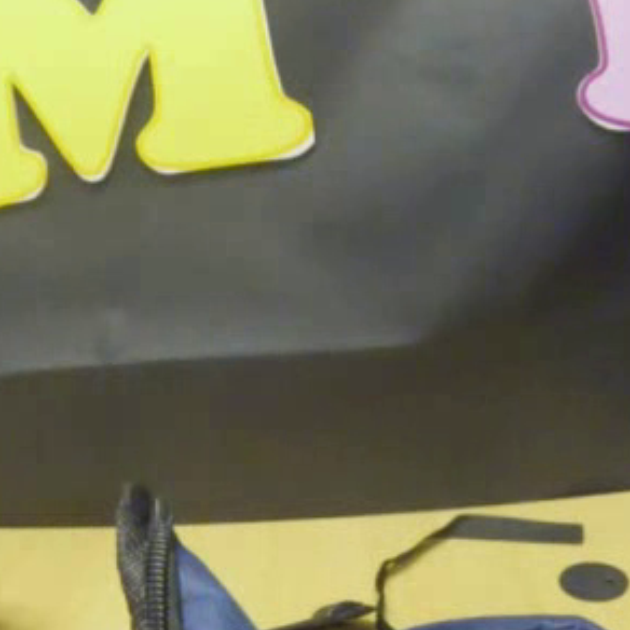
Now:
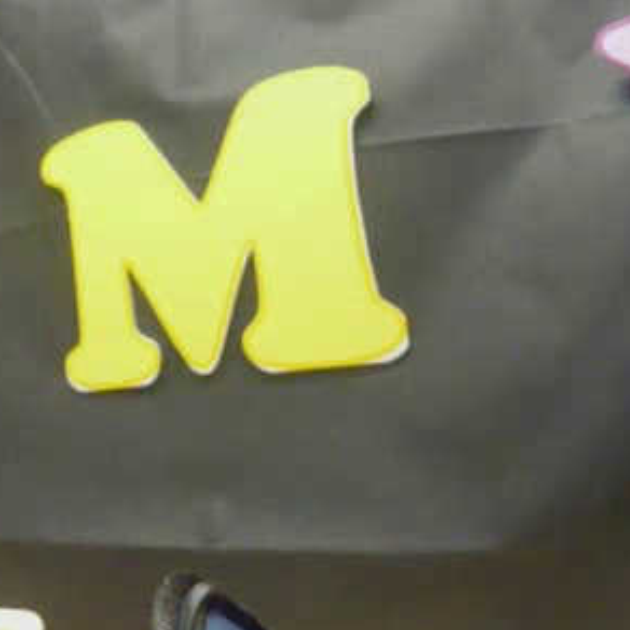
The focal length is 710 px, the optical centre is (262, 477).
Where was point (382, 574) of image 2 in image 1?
[292, 382]
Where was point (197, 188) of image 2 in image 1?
[91, 2]
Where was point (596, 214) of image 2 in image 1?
[508, 24]
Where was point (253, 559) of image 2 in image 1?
[153, 370]
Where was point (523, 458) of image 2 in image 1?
[436, 254]
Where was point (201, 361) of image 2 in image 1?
[91, 168]
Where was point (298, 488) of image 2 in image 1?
[199, 296]
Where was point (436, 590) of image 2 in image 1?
[350, 396]
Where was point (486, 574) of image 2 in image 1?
[401, 378]
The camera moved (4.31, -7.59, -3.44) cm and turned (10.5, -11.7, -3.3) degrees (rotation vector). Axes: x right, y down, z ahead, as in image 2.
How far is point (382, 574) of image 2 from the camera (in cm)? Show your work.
Same point in image 1: (292, 382)
Lens distortion: too large to triangulate
Depth by eye: about 62.4 cm
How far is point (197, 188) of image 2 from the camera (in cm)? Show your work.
Same point in image 1: (91, 2)
Lens distortion: too large to triangulate
Depth by eye: about 61.6 cm
